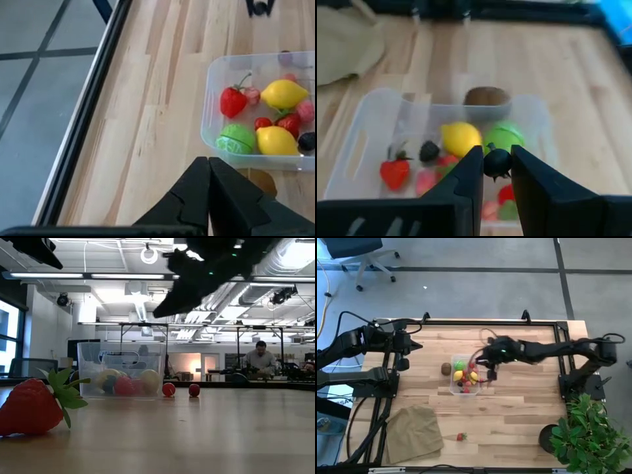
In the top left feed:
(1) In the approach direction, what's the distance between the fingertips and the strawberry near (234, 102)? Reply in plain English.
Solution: The forward distance from the fingertips along the tool axis to the strawberry near (234, 102) is 12.2 inches.
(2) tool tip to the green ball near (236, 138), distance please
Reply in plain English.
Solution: From the fingertips, the distance to the green ball near (236, 138) comes to 10.8 inches.
